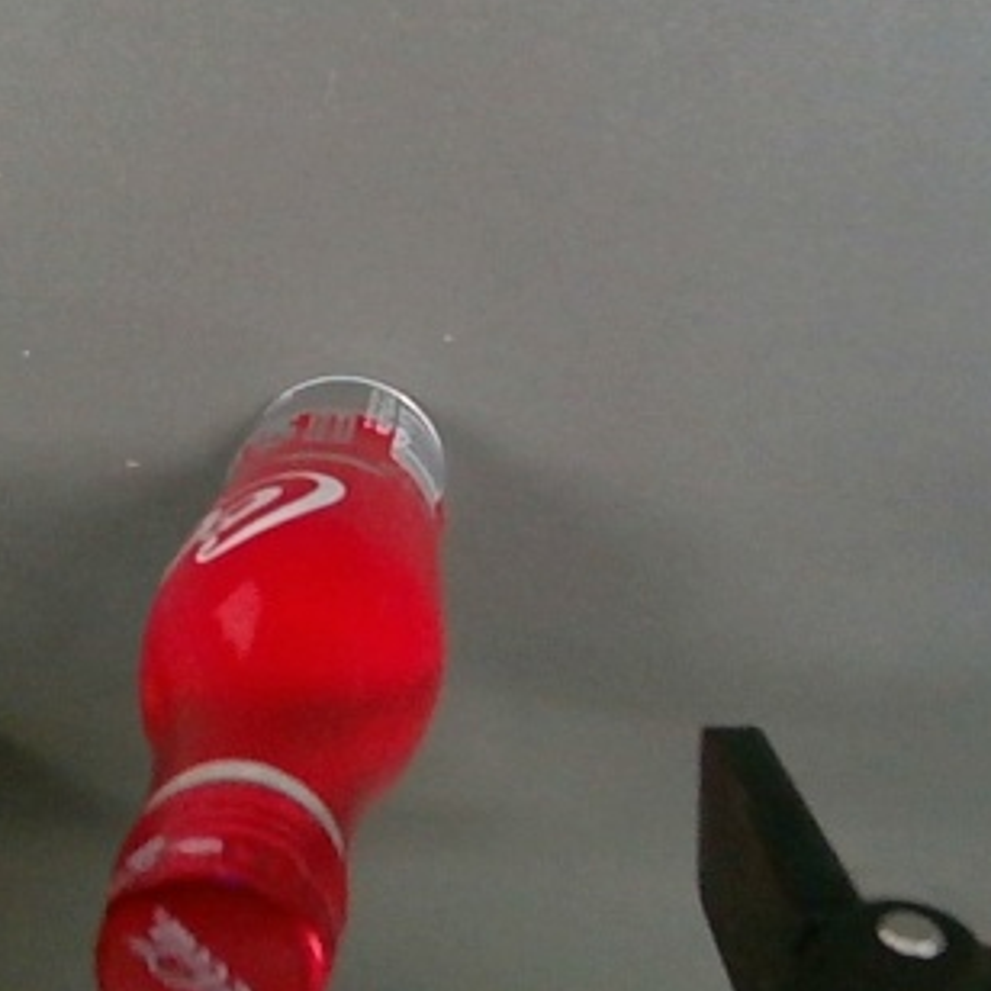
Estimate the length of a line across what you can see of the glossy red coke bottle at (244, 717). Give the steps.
Real size ≈ 4.5 cm
Edge pixels: (141, 700), (417, 746)
Apparent size = √((417 − 141)² + (746 − 700)²) = 280 px
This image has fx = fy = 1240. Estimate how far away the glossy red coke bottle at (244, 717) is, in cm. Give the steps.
Depth = focal length × real size / apparent size = 1240 × 4.5 / 280 = 19.9 cm
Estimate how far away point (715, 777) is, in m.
0.129
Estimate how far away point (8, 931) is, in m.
0.344
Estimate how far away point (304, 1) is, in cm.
29.9
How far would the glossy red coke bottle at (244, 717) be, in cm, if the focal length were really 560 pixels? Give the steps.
Depth = focal length × real size / apparent size = 560 × 4.5 / 280 = 9.0 cm
